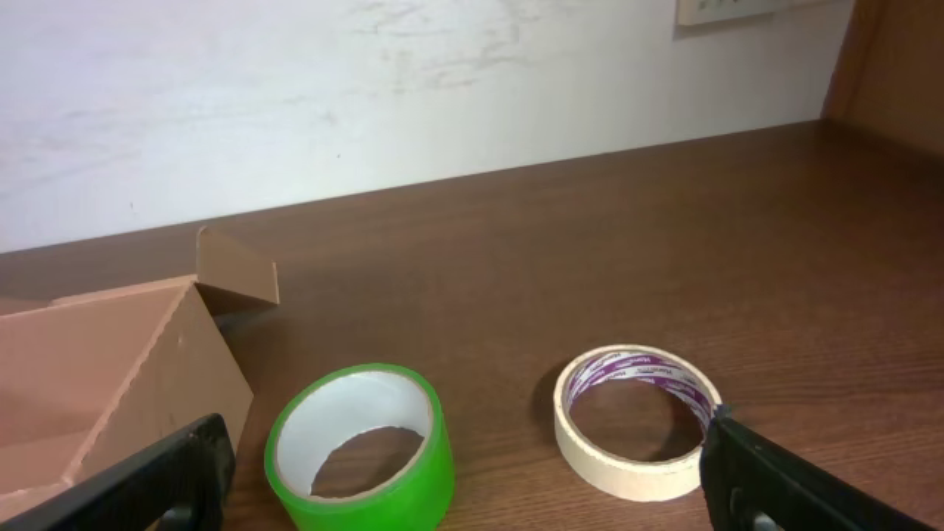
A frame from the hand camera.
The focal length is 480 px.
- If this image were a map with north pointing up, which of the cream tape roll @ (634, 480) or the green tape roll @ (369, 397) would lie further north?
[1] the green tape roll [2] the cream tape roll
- [1] the green tape roll
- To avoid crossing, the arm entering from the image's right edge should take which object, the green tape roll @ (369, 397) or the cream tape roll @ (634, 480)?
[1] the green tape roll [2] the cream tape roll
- [2] the cream tape roll
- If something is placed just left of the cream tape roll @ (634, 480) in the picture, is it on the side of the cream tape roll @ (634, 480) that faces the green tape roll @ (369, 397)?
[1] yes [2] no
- [1] yes
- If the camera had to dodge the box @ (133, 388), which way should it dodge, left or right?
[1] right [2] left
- [1] right
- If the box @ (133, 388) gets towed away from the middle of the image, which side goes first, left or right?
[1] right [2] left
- [2] left
